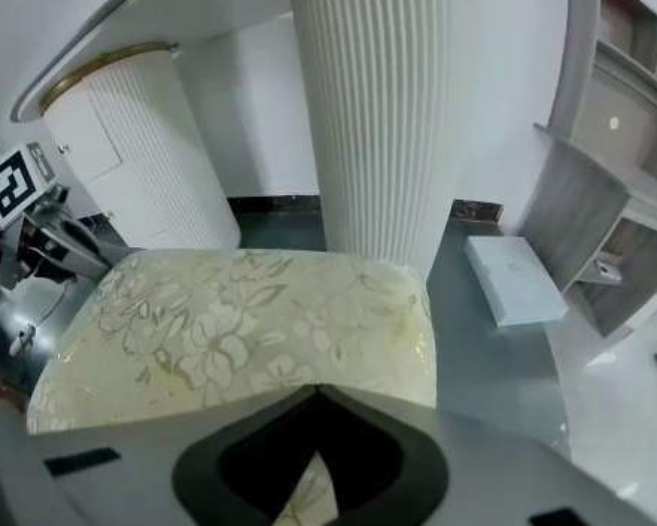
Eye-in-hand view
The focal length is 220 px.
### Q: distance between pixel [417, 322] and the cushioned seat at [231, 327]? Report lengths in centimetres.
11.6 centimetres

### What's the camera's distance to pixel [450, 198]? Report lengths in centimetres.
38.7 centimetres

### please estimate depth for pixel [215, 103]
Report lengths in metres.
0.688 metres

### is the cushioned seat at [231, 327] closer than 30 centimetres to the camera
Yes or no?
yes

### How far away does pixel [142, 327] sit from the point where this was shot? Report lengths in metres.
0.135 metres

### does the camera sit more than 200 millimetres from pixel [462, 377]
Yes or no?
yes

